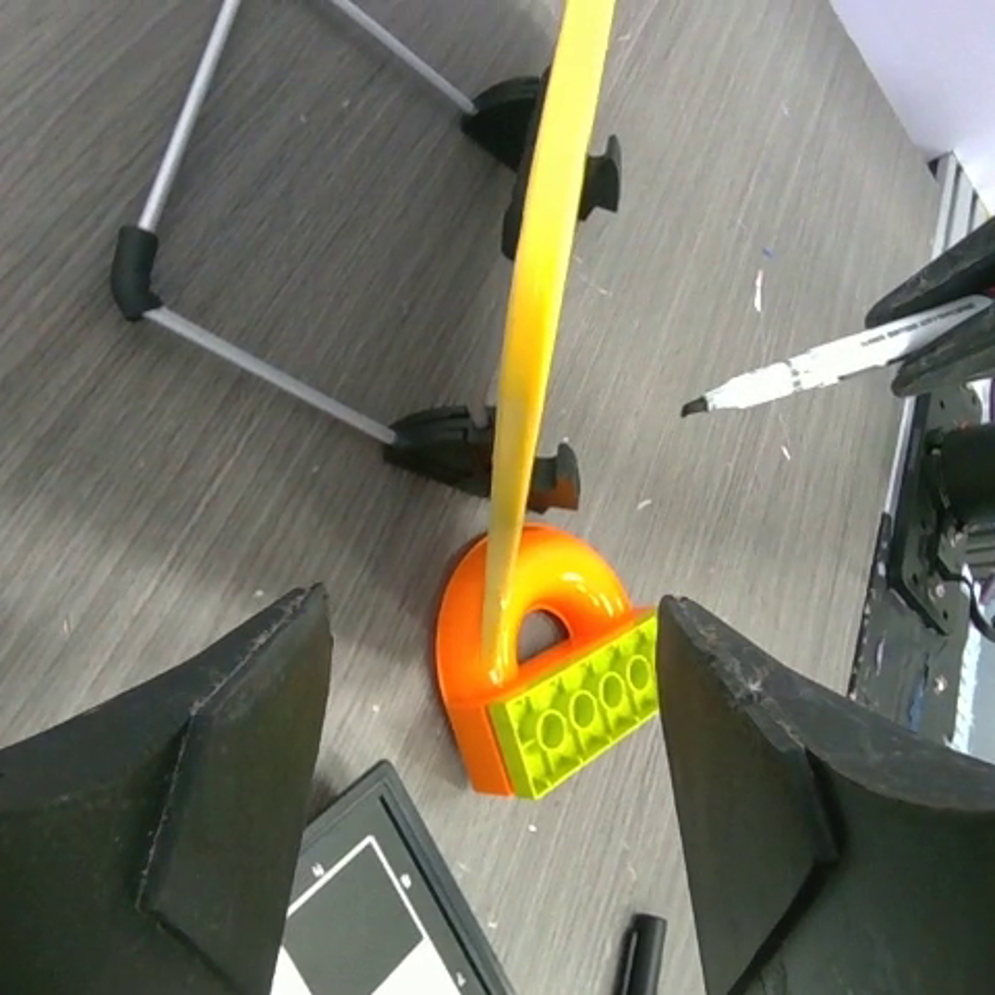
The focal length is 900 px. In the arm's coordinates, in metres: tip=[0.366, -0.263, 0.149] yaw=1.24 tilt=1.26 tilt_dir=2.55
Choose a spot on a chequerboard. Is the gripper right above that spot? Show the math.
Chequerboard: at (386, 937)
Going straight down, the gripper lands at: (195, 674)
Offset right in the image ≈ 0.056 m
Offset up in the image ≈ -0.070 m
Image right, in the arm's axes = (cos(yaw), sin(yaw)) = (cos(1.24), sin(1.24)) = (0.325, 0.946)
Image up, in the arm's axes = (-sin(yaw), cos(yaw)) = (-0.946, 0.325)
Move = offset right * image right + offset up * image up = 0.056 * (0.325, 0.946) + (-0.070) * (-0.946, 0.325) = (0.084, 0.030) m
Target = tip + move = (0.366, -0.263) + (0.084, 0.030) = (0.450, -0.233) m
Distance to move = sqrt(0.084^2 + 0.030^2) = 0.089 m
Lined up (within 0.02 m)? 0.089 >= 0.02, so no
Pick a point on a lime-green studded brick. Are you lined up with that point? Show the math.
Lime-green studded brick: at (569, 716)
Going straight down, the gripper lands at: (195, 674)
Offset right in the image ≈ 0.114 m
Offset up in the image ≈ -0.008 m
Image right, in the arm's axes = (cos(yaw), sin(yaw)) = (cos(1.24), sin(1.24)) = (0.325, 0.946)
Image up, in the arm's axes = (-sin(yaw), cos(yaw)) = (-0.946, 0.325)
Move = offset right * image right + offset up * image up = 0.114 * (0.325, 0.946) + (-0.008) * (-0.946, 0.325) = (0.045, 0.105) m
Target = tip + move = (0.366, -0.263) + (0.045, 0.105) = (0.411, -0.158) m
Distance to move = sqrt(0.045^2 + 0.105^2) = 0.114 m
Lined up (within 0.02 m)? 0.114 >= 0.02, so no
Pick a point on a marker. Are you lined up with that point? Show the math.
Marker: at (857, 353)
Going straight down, the gripper lands at: (195, 674)
Offset right in the image ≈ 0.098 m
Offset up in the image ≈ 0.072 m
Image right, in the arm's axes = (cos(yaw), sin(yaw)) = (cos(1.24), sin(1.24)) = (0.325, 0.946)
Image up, in the arm's axes = (-sin(yaw), cos(yaw)) = (-0.946, 0.325)
Move = offset right * image right + offset up * image up = 0.098 * (0.325, 0.946) + 0.072 * (-0.946, 0.325) = (-0.036, 0.116) m
Target = tip + move = (0.366, -0.263) + (-0.036, 0.116) = (0.330, -0.147) m
Distance to move = sqrt((-0.036)^2 + 0.116^2) = 0.121 m
Lined up (within 0.02 m)? 0.121 >= 0.02, so no
